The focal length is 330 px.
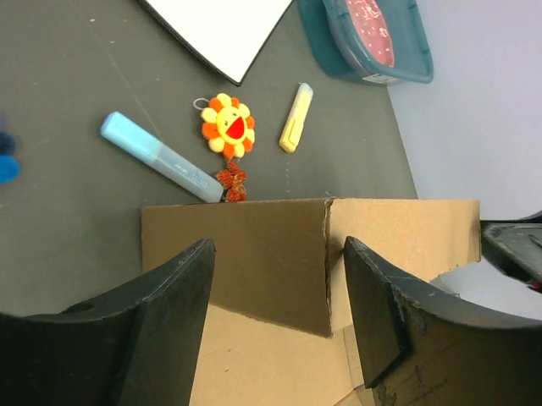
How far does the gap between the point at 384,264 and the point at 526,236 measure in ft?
0.86

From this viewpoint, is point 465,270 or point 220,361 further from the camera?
point 465,270

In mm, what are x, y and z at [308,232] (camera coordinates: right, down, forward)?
(15, 13, 145)

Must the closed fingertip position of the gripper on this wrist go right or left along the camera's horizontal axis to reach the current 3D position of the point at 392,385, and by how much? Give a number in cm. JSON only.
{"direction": "right", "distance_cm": 3.0}

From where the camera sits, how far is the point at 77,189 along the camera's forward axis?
0.796 feet

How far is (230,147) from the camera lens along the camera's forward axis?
0.34 meters

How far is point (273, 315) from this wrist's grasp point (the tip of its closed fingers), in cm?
3.7

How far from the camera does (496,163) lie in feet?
2.14

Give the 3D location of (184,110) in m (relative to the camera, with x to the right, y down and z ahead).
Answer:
(-0.089, -0.092, 0.324)

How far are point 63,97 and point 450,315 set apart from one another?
286 mm

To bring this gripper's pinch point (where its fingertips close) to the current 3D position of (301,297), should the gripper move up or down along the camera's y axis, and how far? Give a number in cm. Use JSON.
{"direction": "down", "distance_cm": 2.3}

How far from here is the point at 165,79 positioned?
31.5 centimetres

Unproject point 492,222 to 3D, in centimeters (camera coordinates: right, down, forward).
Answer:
(22.3, 1.9, 33.7)

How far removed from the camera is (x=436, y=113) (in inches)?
27.98

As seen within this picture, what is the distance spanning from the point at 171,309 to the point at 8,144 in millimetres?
192

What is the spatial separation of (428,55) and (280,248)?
0.71 m

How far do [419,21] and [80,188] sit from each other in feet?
2.44

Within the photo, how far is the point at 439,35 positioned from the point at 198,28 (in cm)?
57.3

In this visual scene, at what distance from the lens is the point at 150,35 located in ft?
1.03

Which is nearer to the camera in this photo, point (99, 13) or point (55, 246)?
point (55, 246)

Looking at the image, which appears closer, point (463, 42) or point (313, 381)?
point (313, 381)

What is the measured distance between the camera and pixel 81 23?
10.56 inches

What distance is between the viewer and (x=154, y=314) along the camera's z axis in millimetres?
82

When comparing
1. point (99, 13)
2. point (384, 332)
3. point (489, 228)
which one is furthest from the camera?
point (489, 228)

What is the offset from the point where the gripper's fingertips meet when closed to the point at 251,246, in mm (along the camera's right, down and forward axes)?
(-13, 3, 21)

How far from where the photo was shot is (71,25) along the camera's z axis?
26.2 centimetres

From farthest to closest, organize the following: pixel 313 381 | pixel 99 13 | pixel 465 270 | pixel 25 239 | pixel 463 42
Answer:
pixel 465 270 > pixel 463 42 > pixel 313 381 > pixel 99 13 > pixel 25 239
